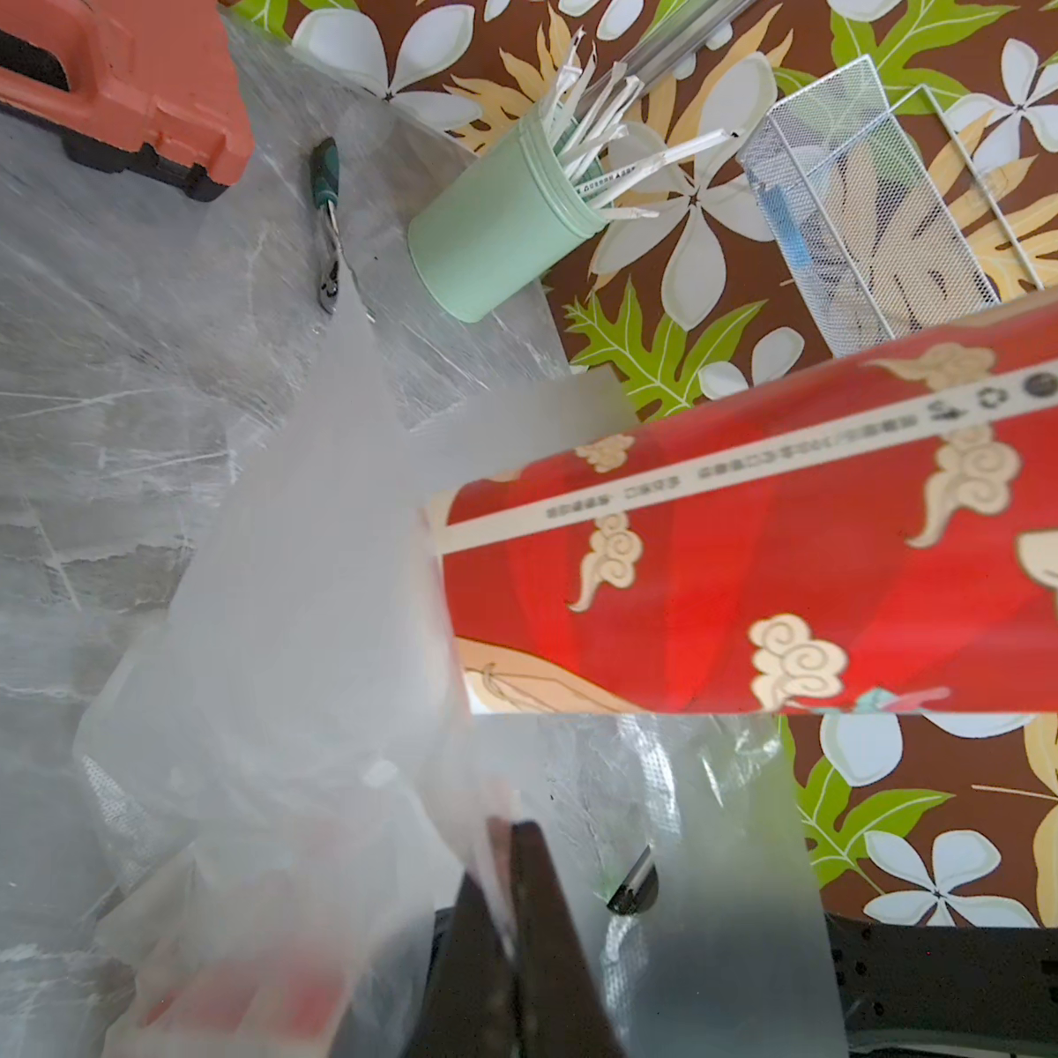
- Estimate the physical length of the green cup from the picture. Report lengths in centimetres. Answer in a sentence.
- Tip to tip, the green cup measures about 14.9 cm.
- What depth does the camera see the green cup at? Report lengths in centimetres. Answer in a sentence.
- From the lens, the green cup is about 48.4 cm away.
